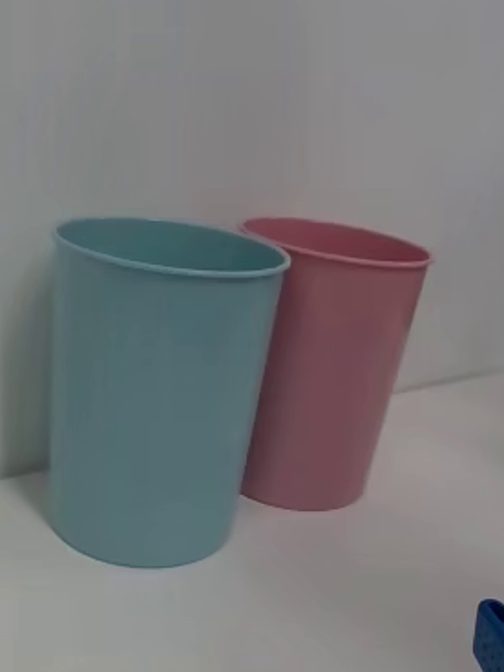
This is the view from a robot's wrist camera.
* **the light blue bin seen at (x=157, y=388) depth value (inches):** 17.7
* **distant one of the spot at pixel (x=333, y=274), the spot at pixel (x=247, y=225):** spot at pixel (x=247, y=225)
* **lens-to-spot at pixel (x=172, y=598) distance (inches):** 18.2
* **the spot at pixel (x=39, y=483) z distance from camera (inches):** 22.8
